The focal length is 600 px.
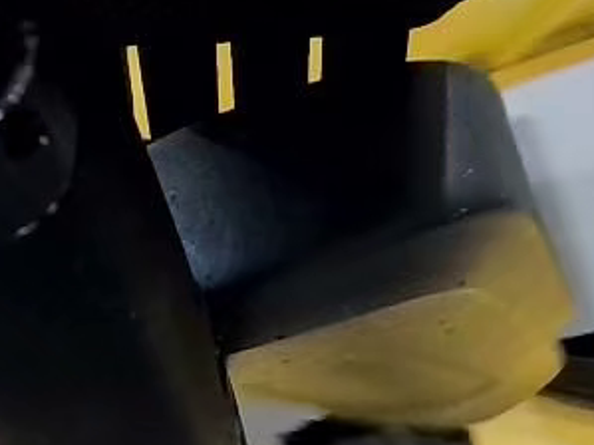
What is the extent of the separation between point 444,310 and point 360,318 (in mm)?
12

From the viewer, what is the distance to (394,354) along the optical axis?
9.3cm

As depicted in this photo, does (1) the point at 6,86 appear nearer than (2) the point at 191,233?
Yes

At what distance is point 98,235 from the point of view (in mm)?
58

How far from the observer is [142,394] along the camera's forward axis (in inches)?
2.58

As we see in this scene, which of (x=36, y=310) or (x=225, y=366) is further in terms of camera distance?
(x=225, y=366)

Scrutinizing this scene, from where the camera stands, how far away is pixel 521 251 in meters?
0.090

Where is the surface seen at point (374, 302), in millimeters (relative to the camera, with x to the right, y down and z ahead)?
(10, 11, 81)

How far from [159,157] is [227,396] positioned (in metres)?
0.037

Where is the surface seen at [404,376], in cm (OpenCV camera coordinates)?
(1.7, 2.5, 10.0)

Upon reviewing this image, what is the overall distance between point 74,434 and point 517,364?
7.9cm

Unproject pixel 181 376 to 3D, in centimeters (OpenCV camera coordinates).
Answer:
(-1.4, 1.8, 6.8)

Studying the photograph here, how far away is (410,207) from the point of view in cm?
8.2

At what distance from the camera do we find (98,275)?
58 millimetres

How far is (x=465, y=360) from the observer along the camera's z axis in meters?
0.102

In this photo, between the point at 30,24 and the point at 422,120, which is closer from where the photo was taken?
the point at 30,24

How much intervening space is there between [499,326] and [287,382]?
3.4 centimetres

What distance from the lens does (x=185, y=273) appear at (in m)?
0.070

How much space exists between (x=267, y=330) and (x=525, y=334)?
4.8 cm

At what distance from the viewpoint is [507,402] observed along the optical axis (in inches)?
4.86

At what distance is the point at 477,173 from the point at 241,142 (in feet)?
0.108
